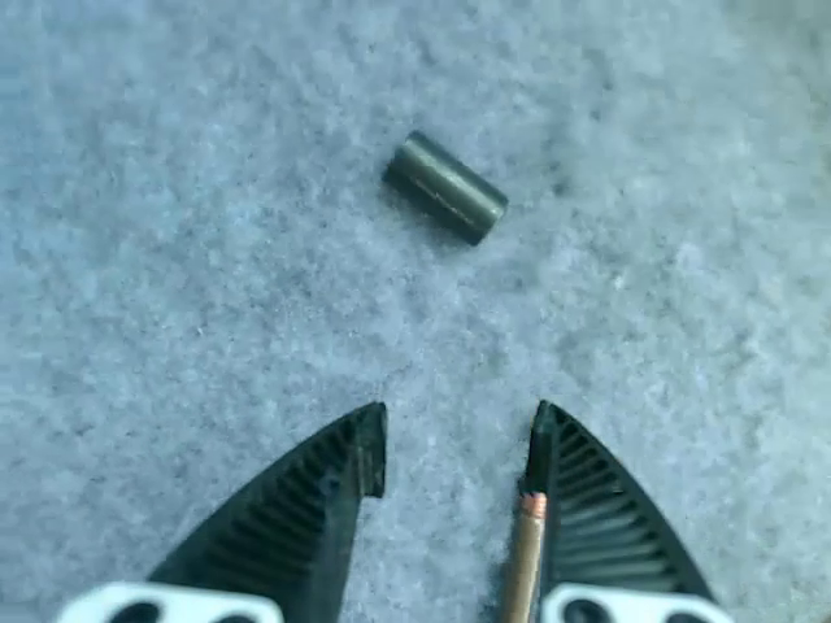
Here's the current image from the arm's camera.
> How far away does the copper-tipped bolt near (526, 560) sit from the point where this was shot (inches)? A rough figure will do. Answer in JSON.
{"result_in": 7}
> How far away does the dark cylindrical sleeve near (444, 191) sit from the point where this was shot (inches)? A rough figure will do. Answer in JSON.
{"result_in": 7}
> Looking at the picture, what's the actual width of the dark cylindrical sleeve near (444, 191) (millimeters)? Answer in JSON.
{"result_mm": 17}
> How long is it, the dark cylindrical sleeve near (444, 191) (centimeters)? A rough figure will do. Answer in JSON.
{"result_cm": 3}
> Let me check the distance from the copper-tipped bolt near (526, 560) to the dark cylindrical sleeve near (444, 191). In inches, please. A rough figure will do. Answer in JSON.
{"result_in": 4}
